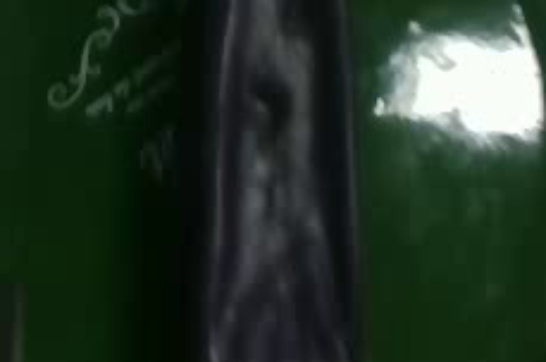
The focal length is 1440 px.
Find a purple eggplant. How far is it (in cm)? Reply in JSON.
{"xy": [273, 167], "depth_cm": 28.3}
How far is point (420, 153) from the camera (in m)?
0.331
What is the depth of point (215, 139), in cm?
28.6
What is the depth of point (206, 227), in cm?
28.3
